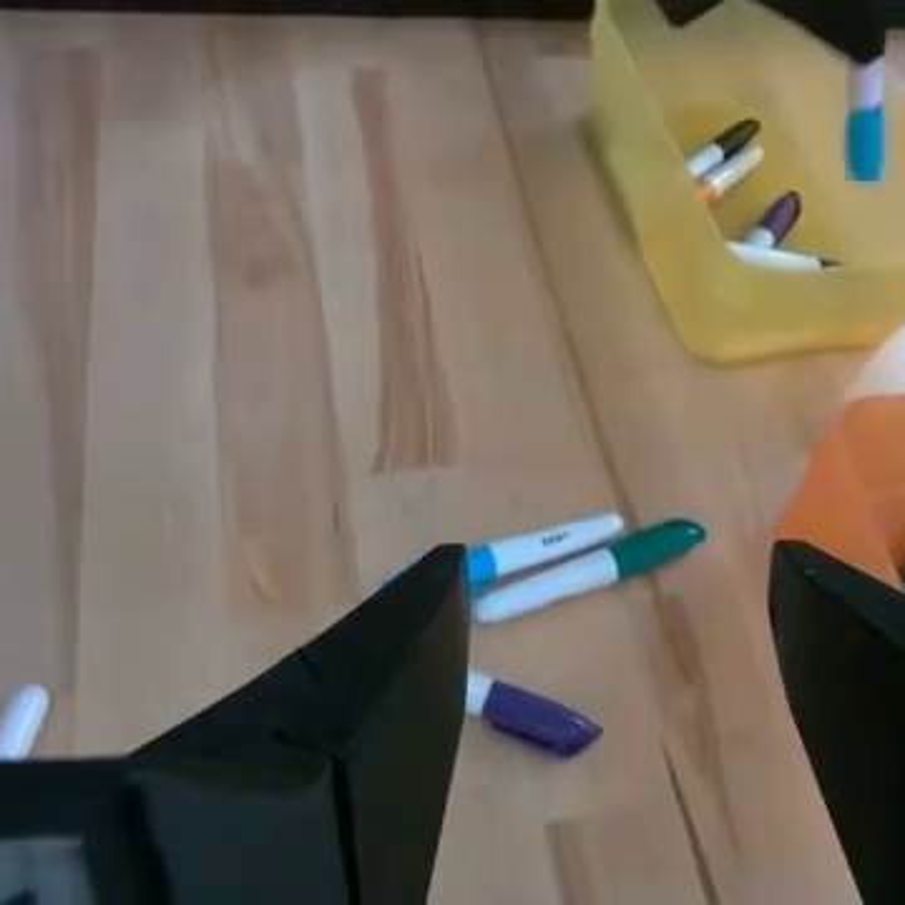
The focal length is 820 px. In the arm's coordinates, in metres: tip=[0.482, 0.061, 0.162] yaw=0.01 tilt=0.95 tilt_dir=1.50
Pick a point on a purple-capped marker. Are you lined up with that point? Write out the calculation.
Purple-capped marker: at (521, 715)
Where the gripper would land, going straight down: (527, 810)
Offset right in the picture ≈ -0.003 m
Offset up in the picture ≈ 0.026 m
Picture right, in the arm's axes = (cos(yaw), sin(yaw)) = (cos(0.01), sin(0.01)) = (1.000, 0.010)
Picture up, in the arm's axes = (-sin(yaw), cos(yaw)) = (-0.010, 1.000)
Move = offset right × picture right + offset up × picture up = -0.003 × (1.000, 0.010) + 0.026 × (-0.010, 1.000) = (-0.003, 0.026) m
New position = tip + move = (0.482, 0.061) + (-0.003, 0.026) = (0.479, 0.087) m
Length of the move = √((-0.003)² + 0.026²) = 0.026 m
Lined up (within 0.02 m)? 0.026 ≥ 0.02, so no
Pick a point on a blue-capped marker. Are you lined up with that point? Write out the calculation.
Blue-capped marker: at (521, 551)
Where the gripper would land, going straight down: (527, 810)
Offset right in the picture ≈ -0.004 m
Offset up in the picture ≈ 0.081 m
Picture right, in the arm's axes = (cos(yaw), sin(yaw)) = (cos(0.01), sin(0.01)) = (1.000, 0.010)
Picture up, in the arm's axes = (-sin(yaw), cos(yaw)) = (-0.010, 1.000)
Move = offset right × picture right + offset up × picture up = -0.004 × (1.000, 0.010) + 0.081 × (-0.010, 1.000) = (-0.005, 0.081) m
New position = tip + move = (0.482, 0.061) + (-0.005, 0.081) = (0.477, 0.142) m
Length of the move = √((-0.005)² + 0.081²) = 0.081 m
Lined up (within 0.02 m)? 0.081 ≥ 0.02, so no
